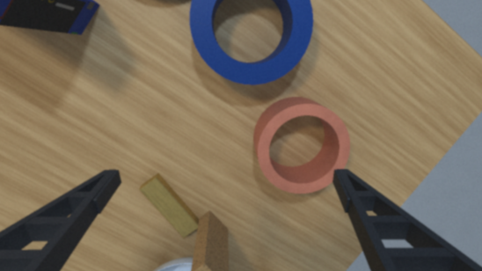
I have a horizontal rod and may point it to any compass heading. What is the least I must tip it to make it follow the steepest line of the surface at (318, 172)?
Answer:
about 90 degrees
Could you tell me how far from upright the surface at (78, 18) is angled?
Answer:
about 0 degrees
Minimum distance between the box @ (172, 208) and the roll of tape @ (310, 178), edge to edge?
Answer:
about 106 mm
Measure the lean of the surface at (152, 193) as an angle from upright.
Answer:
about 90 degrees
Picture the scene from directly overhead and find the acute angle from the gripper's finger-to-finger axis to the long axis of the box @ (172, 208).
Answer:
about 55 degrees
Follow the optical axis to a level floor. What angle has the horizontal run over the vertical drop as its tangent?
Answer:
about 17 degrees
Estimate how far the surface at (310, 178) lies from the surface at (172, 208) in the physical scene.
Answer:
about 165 mm
